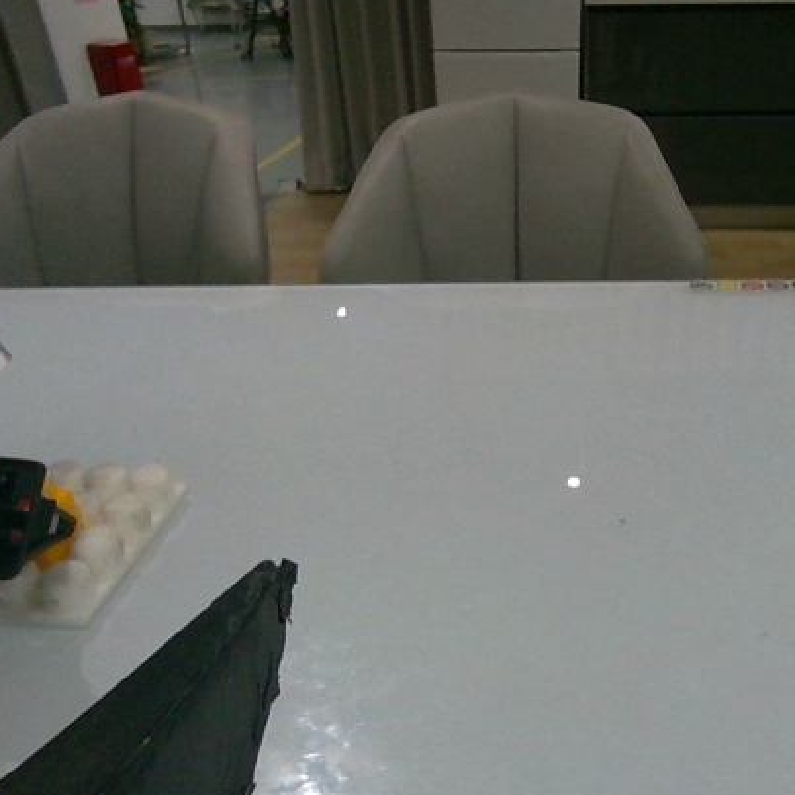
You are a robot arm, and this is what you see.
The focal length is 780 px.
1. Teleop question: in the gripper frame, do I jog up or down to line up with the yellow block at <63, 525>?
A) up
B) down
B
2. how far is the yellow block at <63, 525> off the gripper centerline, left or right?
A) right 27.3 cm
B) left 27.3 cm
B
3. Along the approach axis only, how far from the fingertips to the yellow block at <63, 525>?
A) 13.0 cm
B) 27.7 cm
B
